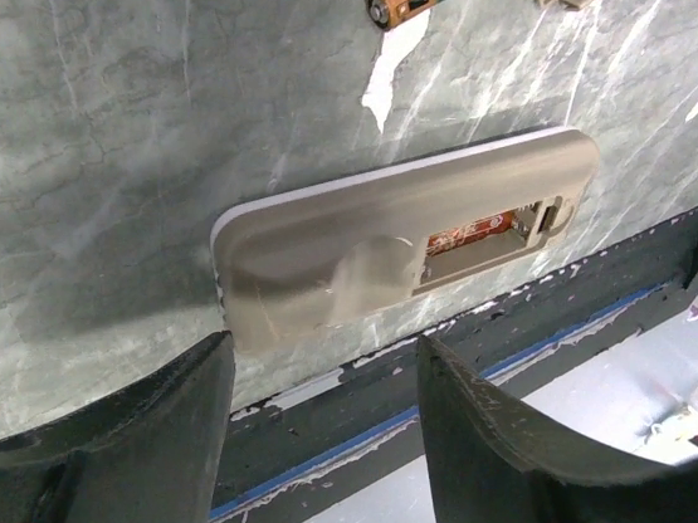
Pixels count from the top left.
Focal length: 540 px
### How much distance separates the camera from point <273, 357>? Use centimetres. Roughly is fine. Leave out the unit.
19

### Which is farther away in this picture, point <692, 103> or point <215, 93>?
point <692, 103>

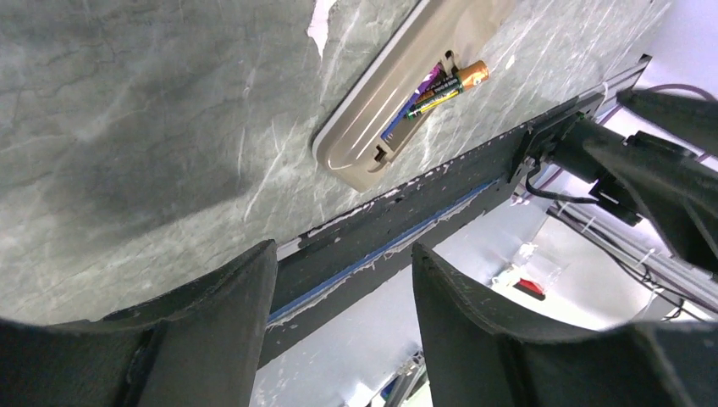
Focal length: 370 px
### How much distance separates the camera from point <640, 277>? Use centimetres. Roughly is fine. Leave out the unit.
68

### Which is farther away in this picture, point <597, 234> or point <57, 177>?
point <597, 234>

